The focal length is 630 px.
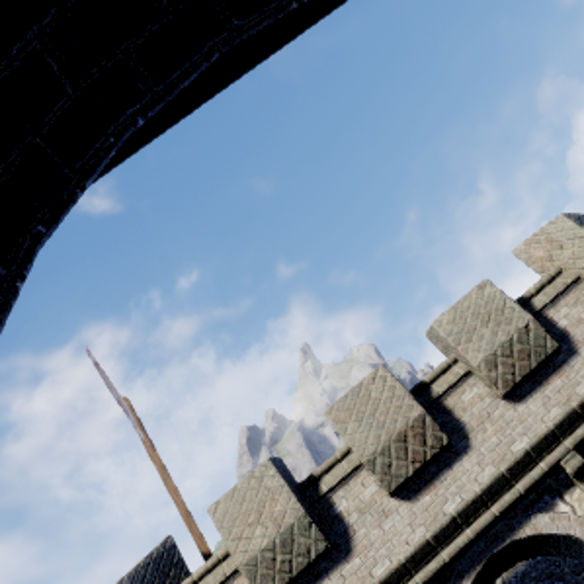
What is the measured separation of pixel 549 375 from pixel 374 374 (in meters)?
3.03

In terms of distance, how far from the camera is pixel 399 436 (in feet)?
33.9

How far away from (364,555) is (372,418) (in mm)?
2158

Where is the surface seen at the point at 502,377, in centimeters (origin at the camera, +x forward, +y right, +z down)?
(1036, 366, 146)

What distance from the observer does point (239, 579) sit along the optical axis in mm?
10594

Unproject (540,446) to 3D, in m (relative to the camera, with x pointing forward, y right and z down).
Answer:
(9.90, 4.11, 2.52)

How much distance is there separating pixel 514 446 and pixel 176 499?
6735 millimetres

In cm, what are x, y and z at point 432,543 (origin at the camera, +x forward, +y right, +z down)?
(977, 229, 398)

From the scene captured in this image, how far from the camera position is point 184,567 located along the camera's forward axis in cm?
1131

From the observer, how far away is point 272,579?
10.0 meters

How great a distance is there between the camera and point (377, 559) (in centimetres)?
994

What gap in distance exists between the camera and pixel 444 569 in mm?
9706

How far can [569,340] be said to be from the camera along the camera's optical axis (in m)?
10.6

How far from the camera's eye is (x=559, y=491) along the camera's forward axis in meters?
9.87

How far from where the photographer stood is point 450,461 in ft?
33.8

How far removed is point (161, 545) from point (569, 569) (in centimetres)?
1106
